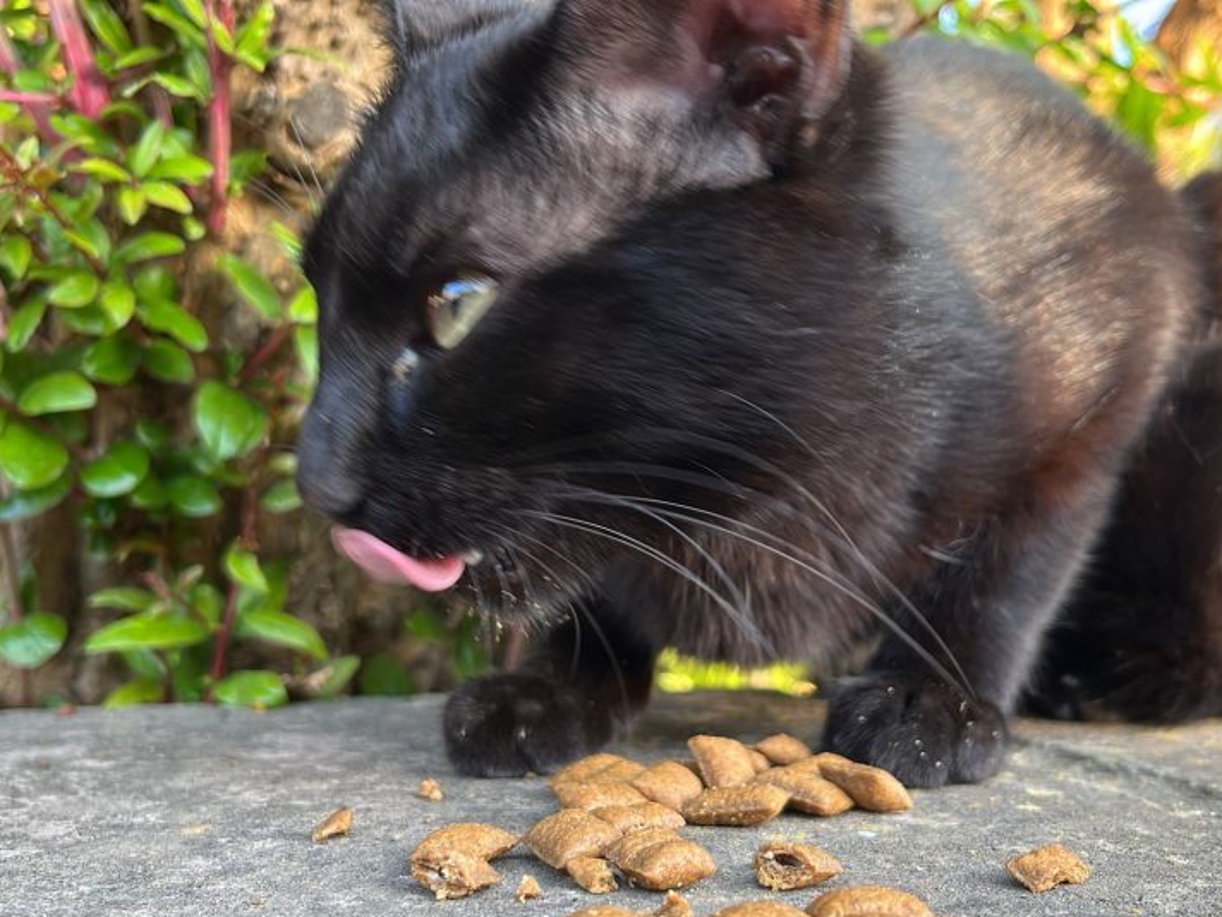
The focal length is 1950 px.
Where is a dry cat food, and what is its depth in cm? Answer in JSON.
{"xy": [737, 806], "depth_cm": 33.3}
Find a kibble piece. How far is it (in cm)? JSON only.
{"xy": [661, 859], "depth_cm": 29.5}
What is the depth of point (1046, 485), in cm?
40.3
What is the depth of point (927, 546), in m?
0.397
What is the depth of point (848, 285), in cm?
35.5
